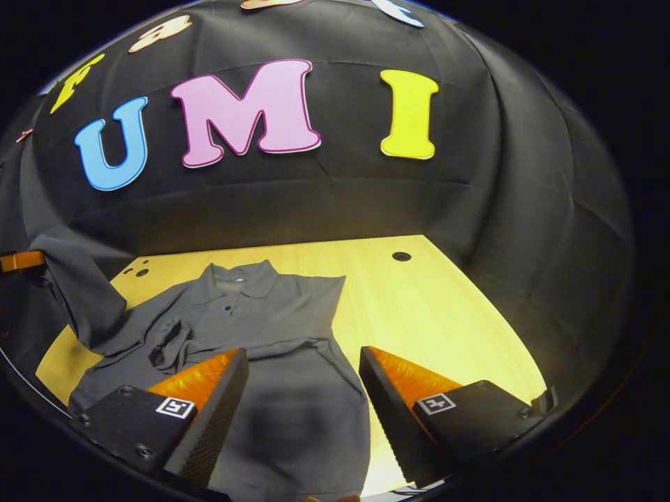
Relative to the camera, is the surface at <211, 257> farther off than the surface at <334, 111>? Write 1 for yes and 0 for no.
1
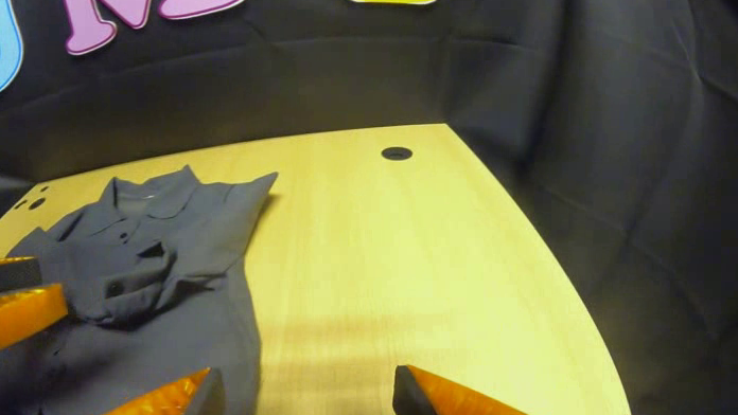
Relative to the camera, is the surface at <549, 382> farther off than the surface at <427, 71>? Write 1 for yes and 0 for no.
0
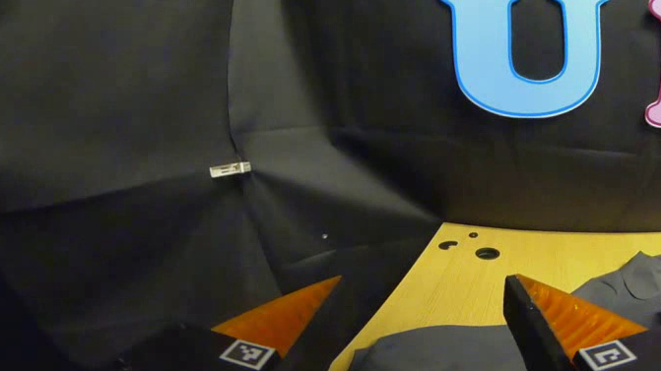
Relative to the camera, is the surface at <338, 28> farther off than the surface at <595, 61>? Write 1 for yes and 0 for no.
1
